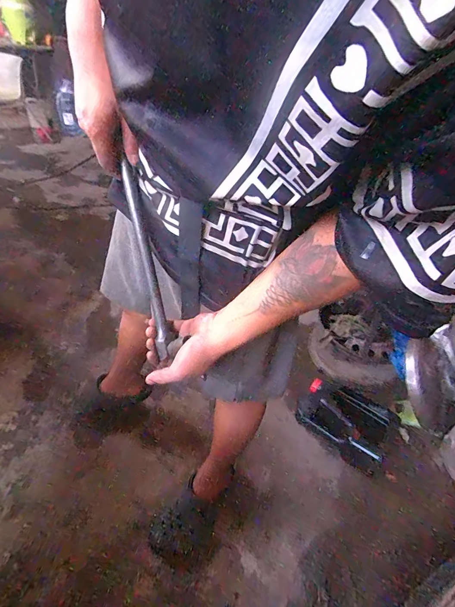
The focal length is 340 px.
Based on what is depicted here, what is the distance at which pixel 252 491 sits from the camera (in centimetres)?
91.6

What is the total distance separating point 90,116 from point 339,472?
1.014 meters

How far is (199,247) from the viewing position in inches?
15.51

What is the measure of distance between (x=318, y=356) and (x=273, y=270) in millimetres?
883

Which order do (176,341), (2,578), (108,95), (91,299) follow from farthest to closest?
(91,299) → (2,578) → (176,341) → (108,95)

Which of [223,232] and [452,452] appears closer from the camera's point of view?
[223,232]

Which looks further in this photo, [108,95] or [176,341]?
[176,341]

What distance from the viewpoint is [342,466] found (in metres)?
0.963

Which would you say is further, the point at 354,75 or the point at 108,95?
the point at 108,95

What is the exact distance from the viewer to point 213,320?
1.416ft

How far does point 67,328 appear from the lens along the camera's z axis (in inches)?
51.47

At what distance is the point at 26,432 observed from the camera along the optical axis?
95.7 centimetres

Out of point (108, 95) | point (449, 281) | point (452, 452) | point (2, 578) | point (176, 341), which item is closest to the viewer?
point (449, 281)

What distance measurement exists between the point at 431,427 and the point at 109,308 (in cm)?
125.3

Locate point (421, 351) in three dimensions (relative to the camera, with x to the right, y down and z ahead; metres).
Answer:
(0.605, 0.151, 1.047)

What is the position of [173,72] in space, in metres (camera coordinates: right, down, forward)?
(-0.040, -0.173, 0.252)

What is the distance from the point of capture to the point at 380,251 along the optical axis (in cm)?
27.2

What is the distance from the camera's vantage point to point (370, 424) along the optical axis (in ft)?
3.426

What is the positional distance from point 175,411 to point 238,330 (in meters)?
0.721

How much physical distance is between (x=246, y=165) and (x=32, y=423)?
3.339ft

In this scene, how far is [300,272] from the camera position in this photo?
0.350 m

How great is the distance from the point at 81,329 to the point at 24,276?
0.651 m

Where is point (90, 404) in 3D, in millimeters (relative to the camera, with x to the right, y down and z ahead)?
(-421, 310, 1034)
